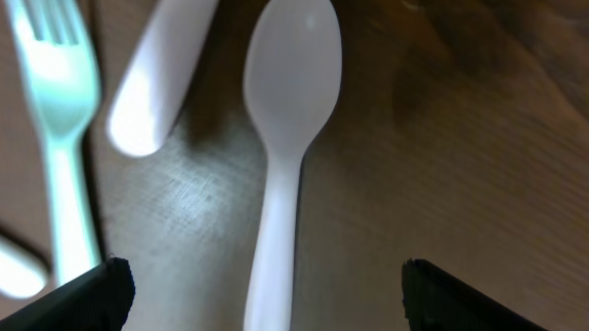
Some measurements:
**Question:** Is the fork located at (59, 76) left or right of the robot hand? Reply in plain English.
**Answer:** Confirmed: left.

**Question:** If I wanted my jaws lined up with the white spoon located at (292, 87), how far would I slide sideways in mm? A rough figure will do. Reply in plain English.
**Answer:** Around 11 mm to the right.

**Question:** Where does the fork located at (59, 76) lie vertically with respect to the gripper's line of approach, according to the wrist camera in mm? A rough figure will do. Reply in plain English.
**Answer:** Roughly 47 mm up.

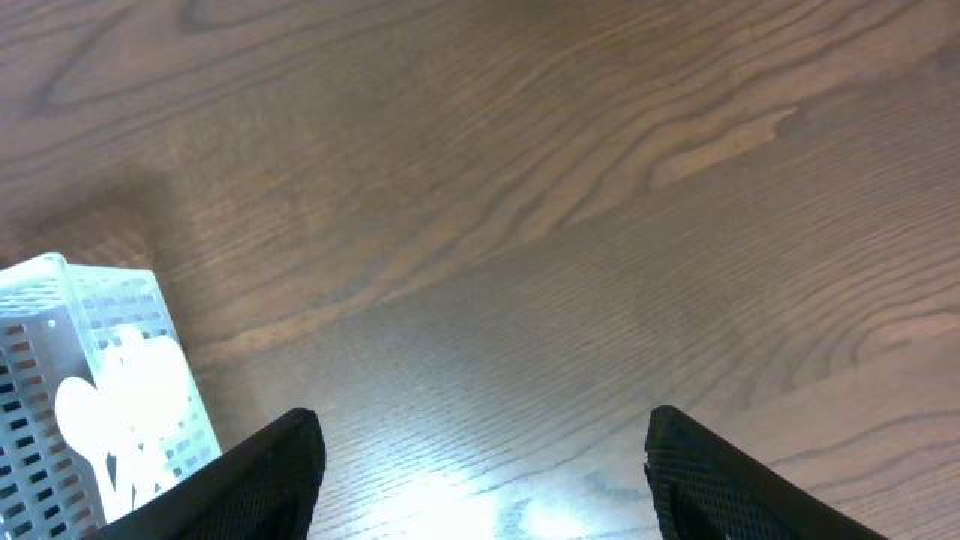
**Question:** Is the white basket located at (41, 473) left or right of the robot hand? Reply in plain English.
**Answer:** Confirmed: left.

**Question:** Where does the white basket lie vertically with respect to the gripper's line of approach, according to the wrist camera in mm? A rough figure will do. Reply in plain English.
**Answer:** Roughly 208 mm down.

